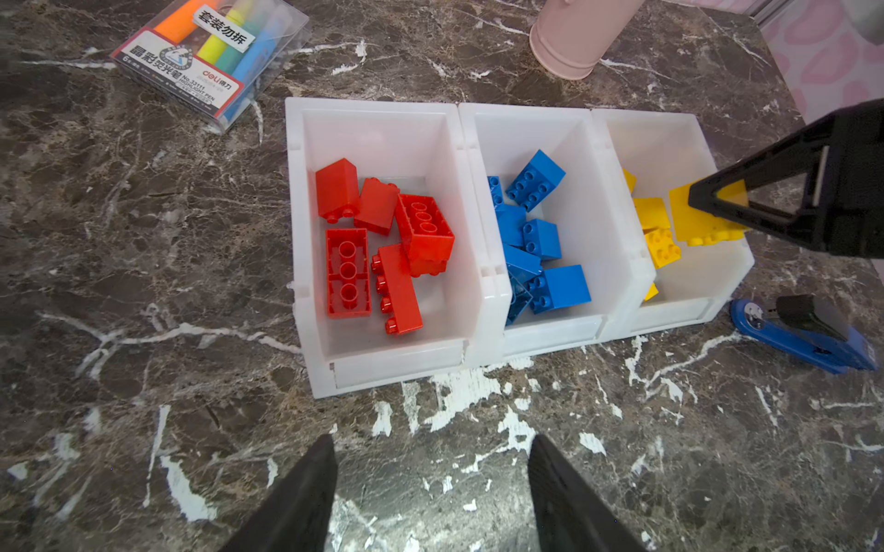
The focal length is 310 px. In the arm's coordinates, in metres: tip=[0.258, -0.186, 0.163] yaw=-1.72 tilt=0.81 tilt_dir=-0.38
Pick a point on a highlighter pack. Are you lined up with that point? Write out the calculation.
Highlighter pack: pixel (210, 52)
Where the gripper would land if lowered straight down: (379, 413)
Error right in the image ≈ -0.160 m
Error up in the image ≈ 0.274 m
Image right, in the arm's axes = (cos(yaw), sin(yaw)) = (cos(-1.72), sin(-1.72)) = (-0.149, -0.989)
Image up, in the arm's axes = (-sin(yaw), cos(yaw)) = (0.989, -0.149)
Move = error right × image right + error up × image up = -0.160 × (-0.149, -0.989) + 0.274 × (0.989, -0.149) = (0.295, 0.117) m
Goal = tip + move = (0.258, -0.186) + (0.295, 0.117) = (0.553, -0.069) m
Length of the move = √(0.295² + 0.117²) = 0.317 m
Lined up (within 0.02 m)? 0.317 ≥ 0.02, so no
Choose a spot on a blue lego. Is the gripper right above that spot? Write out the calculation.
Blue lego: pixel (541, 175)
Where the gripper would land if lowered straight down: (379, 413)
Error right in the image ≈ 0.127 m
Error up in the image ≈ 0.182 m
Image right, in the arm's axes = (cos(yaw), sin(yaw)) = (cos(-1.72), sin(-1.72)) = (-0.149, -0.989)
Image up, in the arm's axes = (-sin(yaw), cos(yaw)) = (0.989, -0.149)
Move = error right × image right + error up × image up = 0.127 × (-0.149, -0.989) + 0.182 × (0.989, -0.149) = (0.161, -0.153) m
Goal = tip + move = (0.258, -0.186) + (0.161, -0.153) = (0.419, -0.339) m
Length of the move = √(0.161² + (-0.153)²) = 0.222 m
Lined up (within 0.02 m)? 0.222 ≥ 0.02, so no
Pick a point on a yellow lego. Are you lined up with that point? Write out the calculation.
Yellow lego: pixel (664, 250)
Where the gripper would land if lowered straight down: (379, 413)
Error right in the image ≈ 0.257 m
Error up in the image ≈ 0.131 m
Image right, in the arm's axes = (cos(yaw), sin(yaw)) = (cos(-1.72), sin(-1.72)) = (-0.149, -0.989)
Image up, in the arm's axes = (-sin(yaw), cos(yaw)) = (0.989, -0.149)
Move = error right × image right + error up × image up = 0.257 × (-0.149, -0.989) + 0.131 × (0.989, -0.149) = (0.091, -0.274) m
Goal = tip + move = (0.258, -0.186) + (0.091, -0.274) = (0.349, -0.460) m
Length of the move = √(0.091² + (-0.274)²) = 0.289 m
Lined up (within 0.02 m)? 0.289 ≥ 0.02, so no
